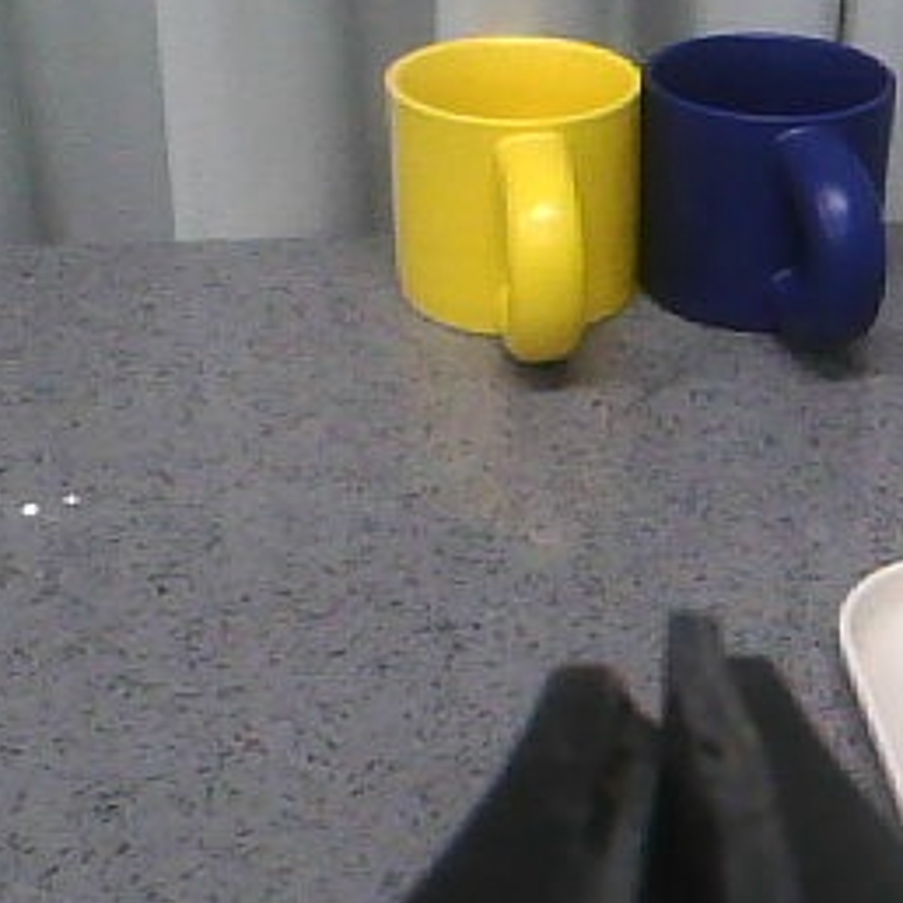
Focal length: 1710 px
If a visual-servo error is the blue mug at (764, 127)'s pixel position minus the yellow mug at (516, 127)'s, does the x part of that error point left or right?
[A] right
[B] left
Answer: [A]
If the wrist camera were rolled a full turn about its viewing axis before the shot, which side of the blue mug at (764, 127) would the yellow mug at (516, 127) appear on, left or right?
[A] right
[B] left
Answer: [B]
